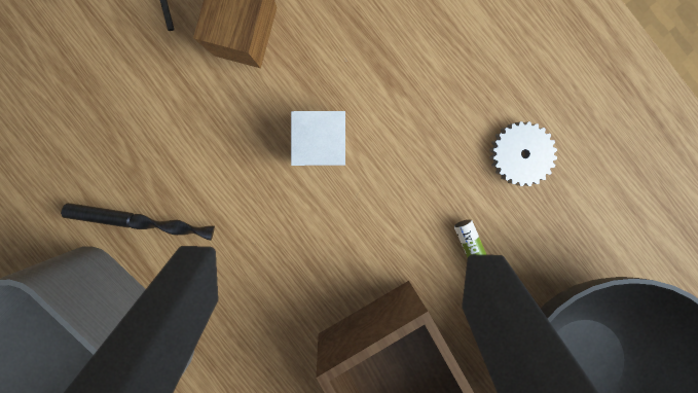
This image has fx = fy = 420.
1. How far is the bowl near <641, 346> from the end effector fingertips?
about 0.328 metres
2. How far is the battery from the end effector fingertips?
about 0.216 metres
3. How far is the bin near <395, 369> from the end effector fingertips?
about 0.243 metres
